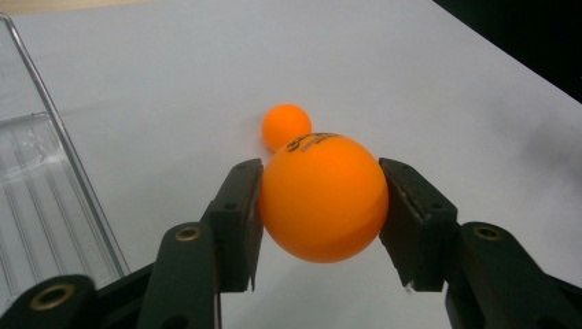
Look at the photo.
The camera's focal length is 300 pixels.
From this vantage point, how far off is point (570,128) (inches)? 16.0 inches
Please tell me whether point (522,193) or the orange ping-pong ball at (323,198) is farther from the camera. Point (522,193)
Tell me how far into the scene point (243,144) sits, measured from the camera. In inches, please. 9.5 inches
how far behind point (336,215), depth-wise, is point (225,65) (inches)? 8.6 inches
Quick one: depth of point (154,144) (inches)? 8.7 inches
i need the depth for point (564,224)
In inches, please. 11.6 inches
